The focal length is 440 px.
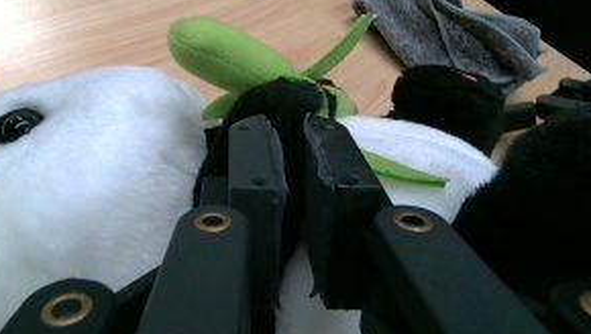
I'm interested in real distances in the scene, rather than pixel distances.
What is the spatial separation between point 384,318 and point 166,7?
1.148 feet

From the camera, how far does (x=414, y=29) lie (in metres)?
0.403

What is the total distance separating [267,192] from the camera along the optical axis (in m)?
0.078

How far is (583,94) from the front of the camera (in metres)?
0.364

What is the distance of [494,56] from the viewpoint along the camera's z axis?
395mm

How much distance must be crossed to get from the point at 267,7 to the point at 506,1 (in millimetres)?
424

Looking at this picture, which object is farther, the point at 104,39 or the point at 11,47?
the point at 104,39

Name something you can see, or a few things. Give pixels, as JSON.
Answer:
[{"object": "green leaf", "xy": [225, 56]}, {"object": "panda", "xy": [62, 188]}]

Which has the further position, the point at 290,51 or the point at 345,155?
the point at 290,51

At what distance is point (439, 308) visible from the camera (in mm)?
57

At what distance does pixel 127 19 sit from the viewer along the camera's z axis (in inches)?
13.26

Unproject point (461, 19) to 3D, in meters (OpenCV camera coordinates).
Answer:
(0.139, -0.126, 0.388)

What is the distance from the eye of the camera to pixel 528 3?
64.4cm

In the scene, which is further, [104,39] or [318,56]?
[318,56]

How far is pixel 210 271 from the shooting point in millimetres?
60

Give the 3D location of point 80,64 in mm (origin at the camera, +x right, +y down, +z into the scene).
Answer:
(-153, -73, 295)

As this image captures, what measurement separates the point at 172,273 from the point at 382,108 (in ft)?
1.080

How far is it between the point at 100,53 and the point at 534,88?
404 mm
